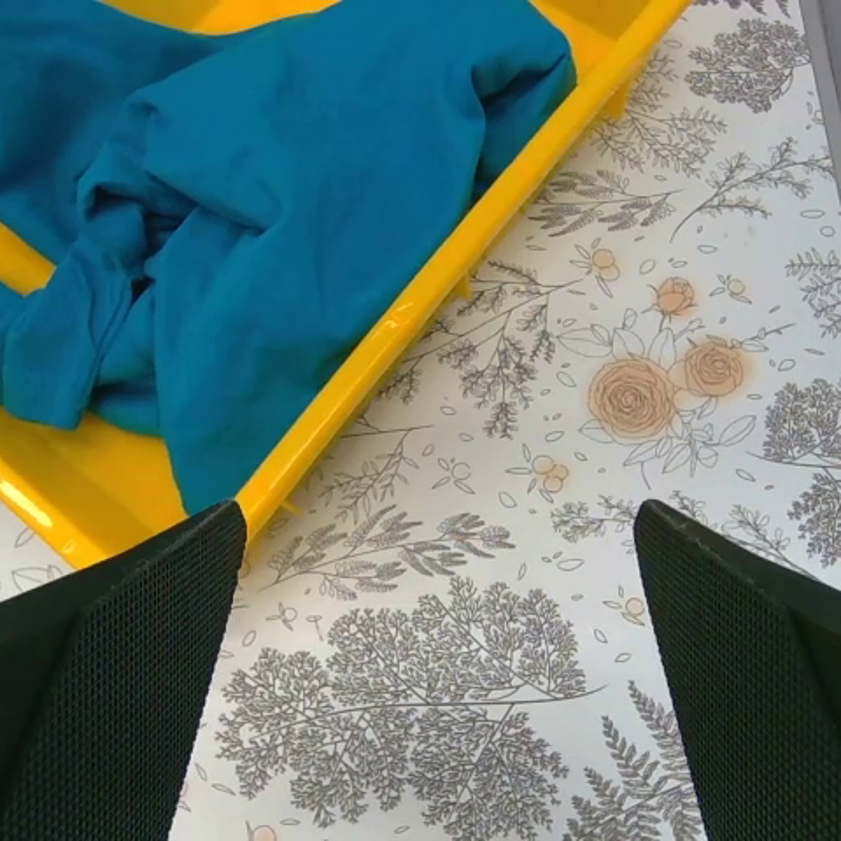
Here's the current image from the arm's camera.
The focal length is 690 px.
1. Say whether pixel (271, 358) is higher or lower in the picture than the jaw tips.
higher
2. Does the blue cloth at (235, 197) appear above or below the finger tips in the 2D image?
above
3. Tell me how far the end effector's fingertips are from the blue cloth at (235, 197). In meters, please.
about 0.176m
